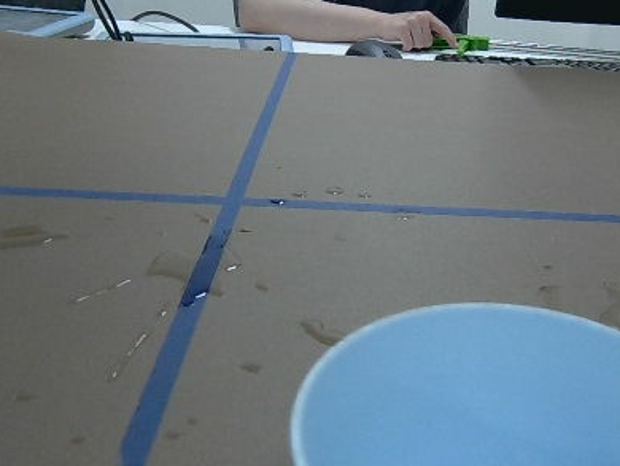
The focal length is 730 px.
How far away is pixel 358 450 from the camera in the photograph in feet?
0.540

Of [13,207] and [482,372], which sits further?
[13,207]

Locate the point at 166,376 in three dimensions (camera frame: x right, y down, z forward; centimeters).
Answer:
(-5.2, 5.2, 27.6)

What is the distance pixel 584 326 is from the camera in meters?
0.160

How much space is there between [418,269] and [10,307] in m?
0.179

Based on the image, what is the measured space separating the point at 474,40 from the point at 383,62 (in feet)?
2.130

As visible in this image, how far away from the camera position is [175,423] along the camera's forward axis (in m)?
0.251

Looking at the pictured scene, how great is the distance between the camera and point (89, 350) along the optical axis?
0.290m

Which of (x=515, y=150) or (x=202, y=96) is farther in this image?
(x=202, y=96)

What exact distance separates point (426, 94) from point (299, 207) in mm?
277

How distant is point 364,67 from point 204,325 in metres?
0.479

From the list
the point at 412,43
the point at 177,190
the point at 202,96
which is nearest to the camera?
the point at 177,190

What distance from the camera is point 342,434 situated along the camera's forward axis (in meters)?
0.160

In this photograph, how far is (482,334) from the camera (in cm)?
16.8

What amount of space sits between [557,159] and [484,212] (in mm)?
117

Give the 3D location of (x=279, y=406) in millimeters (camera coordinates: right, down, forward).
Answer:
(-11, 61, 260)

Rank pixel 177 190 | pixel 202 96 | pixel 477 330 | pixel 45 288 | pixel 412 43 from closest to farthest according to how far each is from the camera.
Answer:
pixel 477 330
pixel 45 288
pixel 177 190
pixel 202 96
pixel 412 43

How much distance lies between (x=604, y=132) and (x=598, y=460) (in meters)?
0.452

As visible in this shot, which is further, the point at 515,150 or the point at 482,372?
the point at 515,150

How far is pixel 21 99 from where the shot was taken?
58.8 centimetres

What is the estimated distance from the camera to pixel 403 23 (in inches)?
50.08

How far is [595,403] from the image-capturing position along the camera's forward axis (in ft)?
0.530

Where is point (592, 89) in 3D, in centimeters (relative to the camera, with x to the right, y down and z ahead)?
(27.2, -13.9, 68.4)
